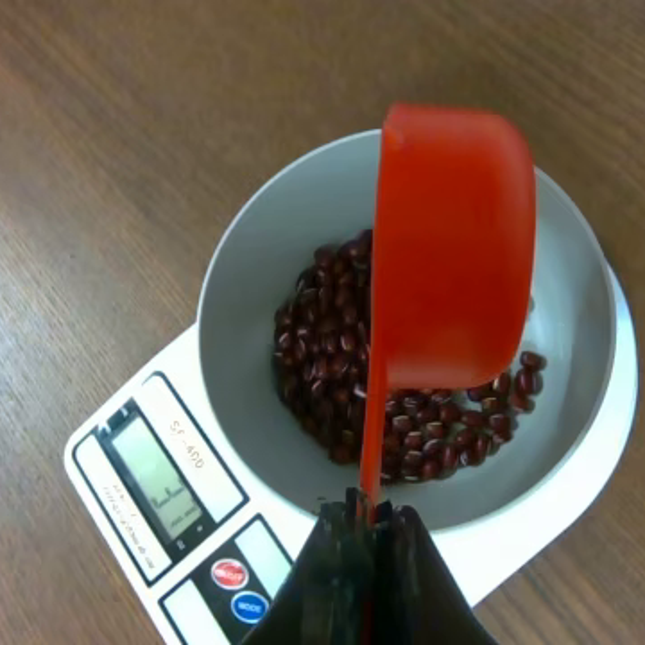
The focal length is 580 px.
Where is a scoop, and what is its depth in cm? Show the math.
Position in the image: (454, 221)
Edge pixels: (372, 305), (526, 315)
Size in pixels = sqrt((526 - 372)^2 + (315 - 305)^2) = 154 px
True size ≈ 2.8 cm
Distance from the camera = focal length * true size / size in pixels = 580 * 2.8 / 154 = 10.5 cm
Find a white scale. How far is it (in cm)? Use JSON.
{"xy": [203, 534], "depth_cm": 22.6}
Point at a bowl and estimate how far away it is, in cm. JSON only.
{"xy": [307, 212], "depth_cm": 19.7}
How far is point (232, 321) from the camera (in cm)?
18.6
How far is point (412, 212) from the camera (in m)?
0.102
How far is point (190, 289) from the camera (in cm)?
27.5
